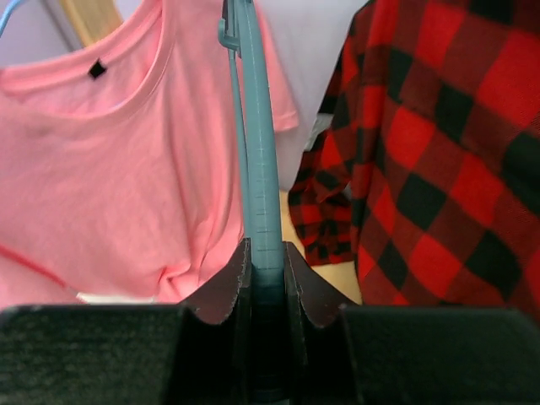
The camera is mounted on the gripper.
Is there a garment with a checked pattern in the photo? Yes, there is a garment with a checked pattern.
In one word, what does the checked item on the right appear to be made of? Fabric
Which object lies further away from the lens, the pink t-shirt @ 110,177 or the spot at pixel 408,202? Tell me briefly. The pink t-shirt @ 110,177, I'd say.
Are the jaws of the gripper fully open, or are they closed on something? Closed on an object
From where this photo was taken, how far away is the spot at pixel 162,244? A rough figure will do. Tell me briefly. I'd say 46 centimeters.
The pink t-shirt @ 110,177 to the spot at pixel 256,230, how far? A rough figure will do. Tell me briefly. Around 30 centimeters.
